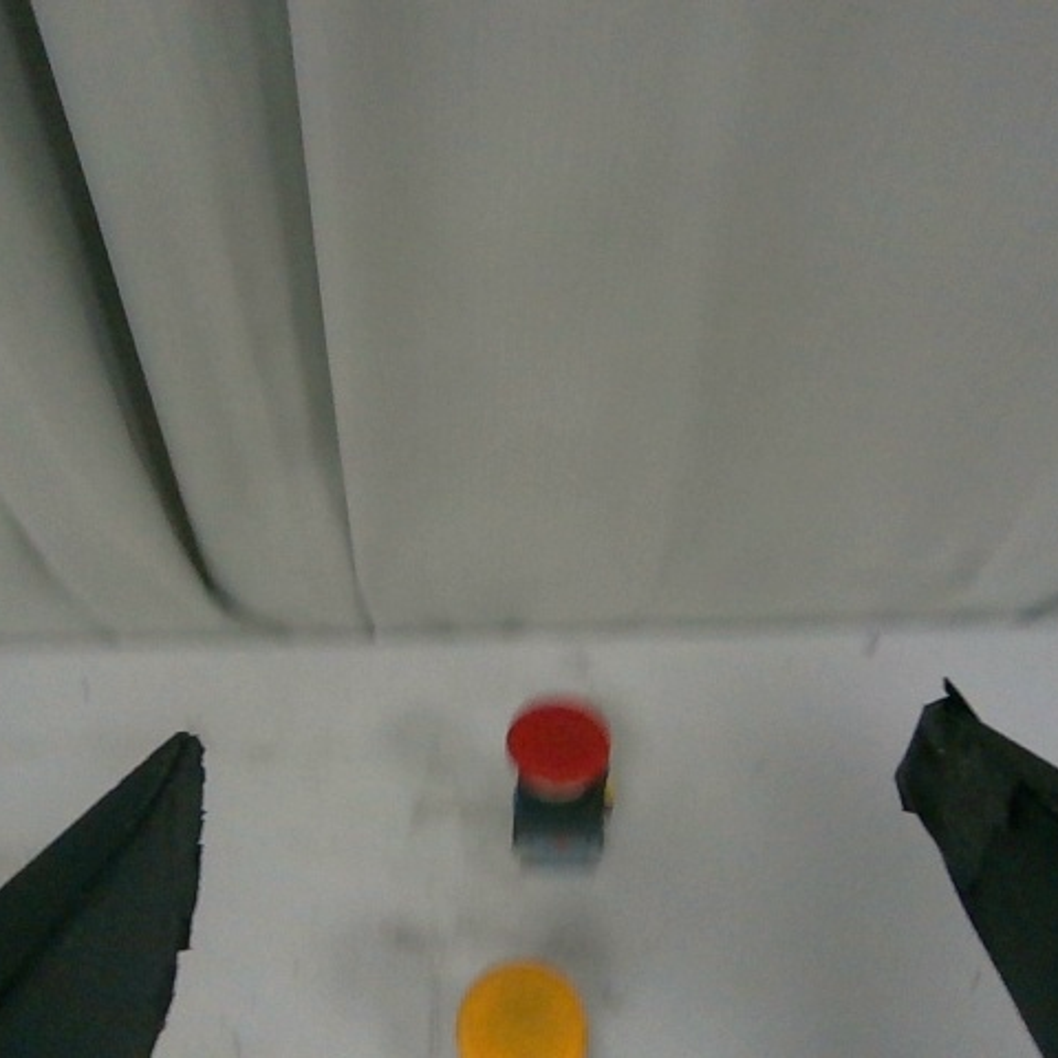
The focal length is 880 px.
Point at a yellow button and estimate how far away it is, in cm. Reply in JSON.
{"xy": [519, 1015], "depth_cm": 25.3}
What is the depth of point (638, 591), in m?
0.41
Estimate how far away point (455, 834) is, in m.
0.38
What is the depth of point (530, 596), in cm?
41.4
